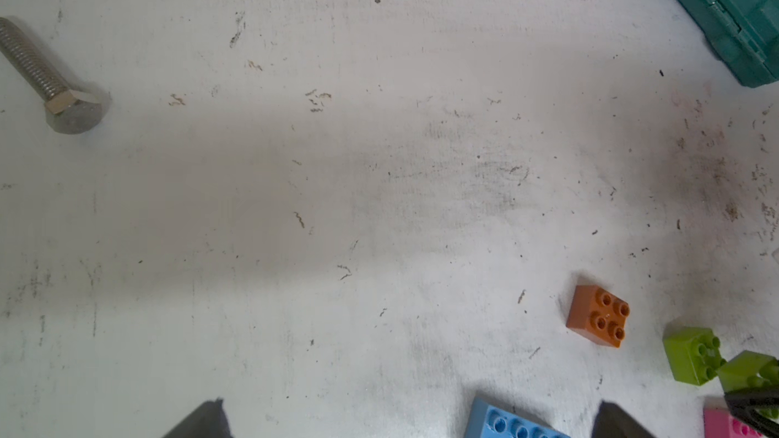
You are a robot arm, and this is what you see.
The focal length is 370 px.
true width of the orange brick at (597,308): 3.8 cm
the orange brick at (597,308) or the metal bolt at (72,109) nearer camera: the metal bolt
the lime green brick at (693,345) depth: 27.8 cm
range the lime green brick at (693,345) to the orange brick at (597,308): 8.8 cm
